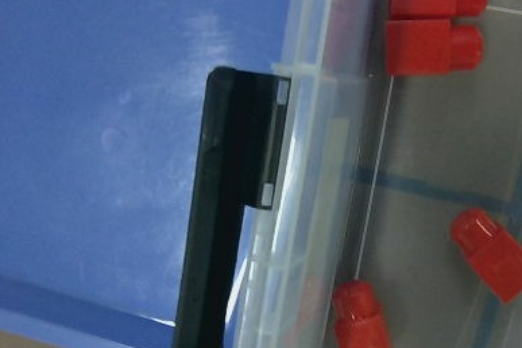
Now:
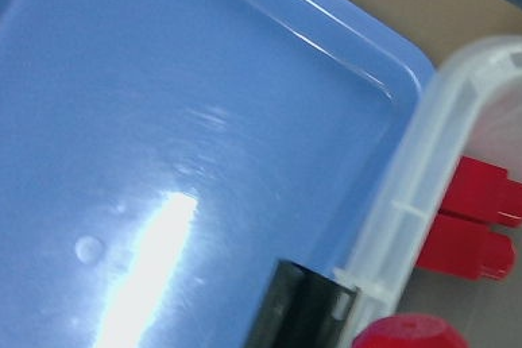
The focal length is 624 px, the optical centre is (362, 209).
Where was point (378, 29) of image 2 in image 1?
out of view
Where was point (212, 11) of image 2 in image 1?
out of view
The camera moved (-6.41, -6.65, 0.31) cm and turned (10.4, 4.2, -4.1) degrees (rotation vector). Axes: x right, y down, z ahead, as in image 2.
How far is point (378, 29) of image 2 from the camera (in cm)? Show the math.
Same point in image 1: out of view, so can't triangulate
Depth: about 34.8 cm
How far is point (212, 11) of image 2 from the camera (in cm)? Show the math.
Same point in image 1: out of view, so can't triangulate
Depth: about 36.3 cm
